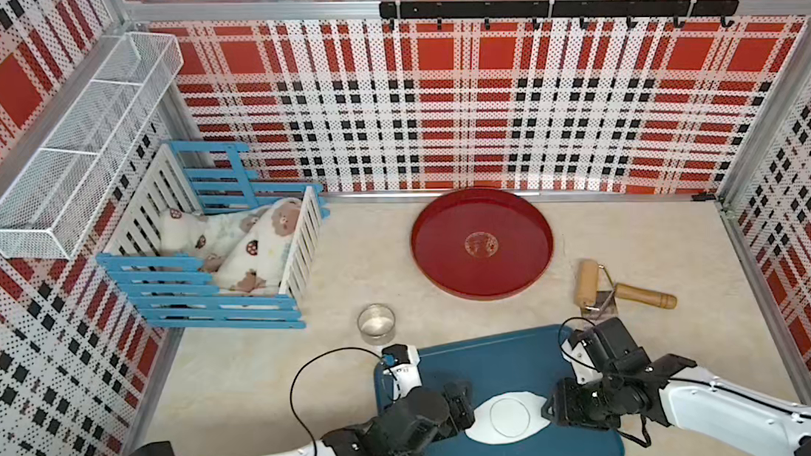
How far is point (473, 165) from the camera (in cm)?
124.8
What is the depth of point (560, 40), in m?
0.997
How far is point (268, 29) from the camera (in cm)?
96.9
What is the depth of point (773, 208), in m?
1.118
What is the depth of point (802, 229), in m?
1.029
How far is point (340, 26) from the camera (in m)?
0.964
